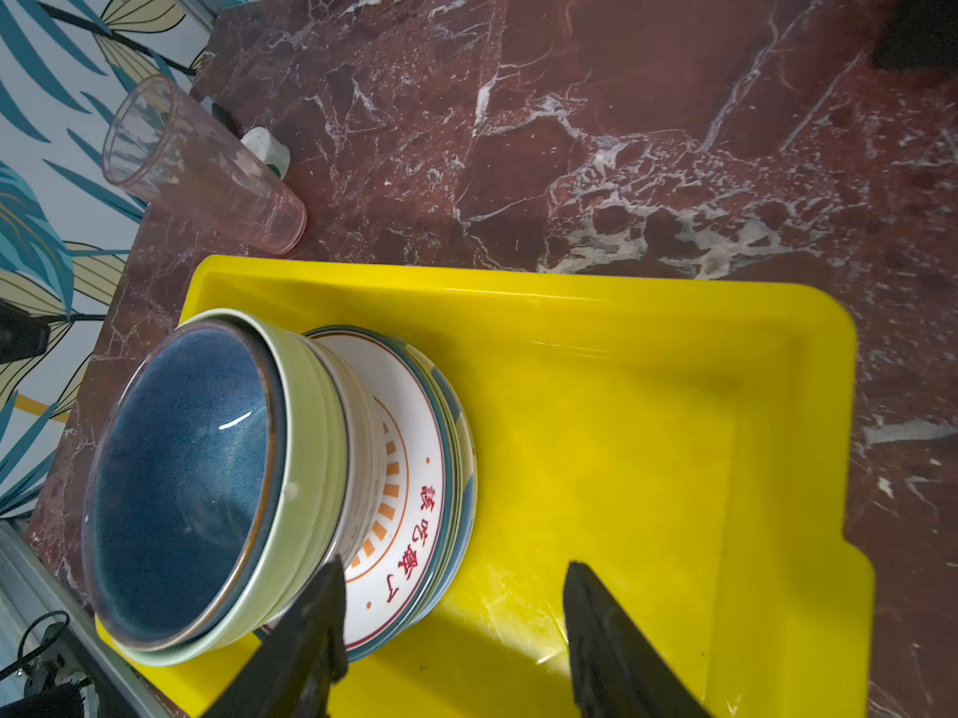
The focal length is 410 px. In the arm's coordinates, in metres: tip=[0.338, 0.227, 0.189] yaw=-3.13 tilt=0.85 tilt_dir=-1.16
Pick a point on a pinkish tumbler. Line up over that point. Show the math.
Pinkish tumbler: at (175, 158)
Spot straight below the gripper: (561, 520)
Error right in the image ≈ -0.228 m
Error up in the image ≈ 0.229 m
Image right, in the arm's axes = (cos(yaw), sin(yaw)) = (cos(-3.13), sin(-3.13)) = (-1.000, -0.012)
Image up, in the arm's axes = (-sin(yaw), cos(yaw)) = (0.012, -1.000)
Move = error right × image right + error up × image up = -0.228 × (-1.000, -0.012) + 0.229 × (0.012, -1.000) = (0.231, -0.226) m
Target = tip + move = (0.338, 0.227) + (0.231, -0.226) = (0.569, 0.001) m
Distance to move = √(0.231² + (-0.226)²) = 0.323 m
Already lined up (within 0.02 m)? 0.323 ≥ 0.02, so no
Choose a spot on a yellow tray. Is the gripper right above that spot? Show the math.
Yellow tray: at (658, 399)
Spot straight below the gripper: (561, 520)
Error right in the image ≈ 0.063 m
Error up in the image ≈ 0.063 m
Image right, in the arm's axes = (cos(yaw), sin(yaw)) = (cos(-3.13), sin(-3.13)) = (-1.000, -0.012)
Image up, in the arm's axes = (-sin(yaw), cos(yaw)) = (0.012, -1.000)
Move = error right × image right + error up × image up = 0.063 × (-1.000, -0.012) + 0.063 × (0.012, -1.000) = (-0.062, -0.064) m
Target = tip + move = (0.338, 0.227) + (-0.062, -0.064) = (0.276, 0.163) m
Distance to move = √((-0.062)² + (-0.064)²) = 0.089 m
Lined up (within 0.02 m)? 0.089 ≥ 0.02, so no
